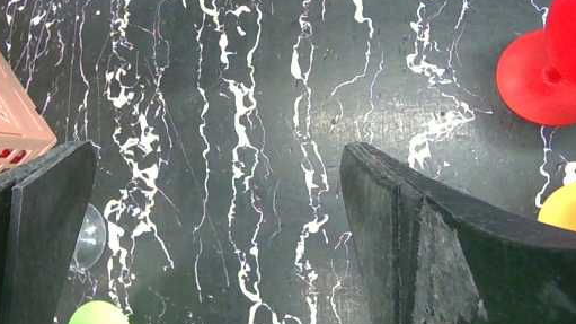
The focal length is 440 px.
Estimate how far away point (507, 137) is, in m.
0.337
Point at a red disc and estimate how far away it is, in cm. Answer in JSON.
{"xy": [531, 85], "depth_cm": 33.1}
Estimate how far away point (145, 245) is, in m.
0.417
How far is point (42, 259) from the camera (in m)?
0.112
